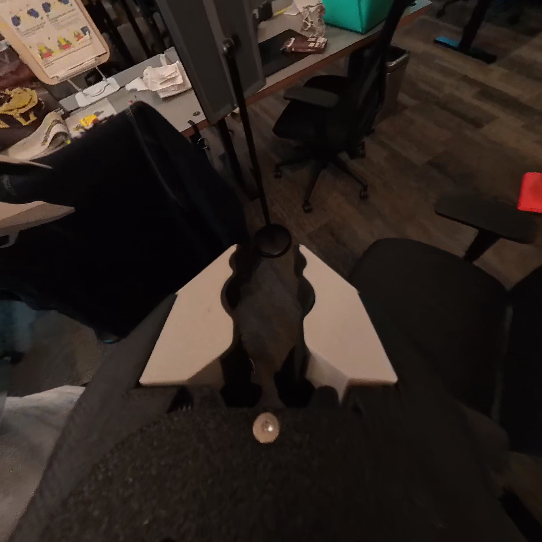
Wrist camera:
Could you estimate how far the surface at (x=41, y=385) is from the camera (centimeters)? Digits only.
128.8
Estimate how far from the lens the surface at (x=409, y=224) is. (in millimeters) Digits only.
1397
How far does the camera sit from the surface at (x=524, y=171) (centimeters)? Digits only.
143.3
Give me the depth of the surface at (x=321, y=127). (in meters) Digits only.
1.086
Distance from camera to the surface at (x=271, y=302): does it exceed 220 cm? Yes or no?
no
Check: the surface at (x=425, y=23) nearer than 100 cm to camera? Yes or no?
no
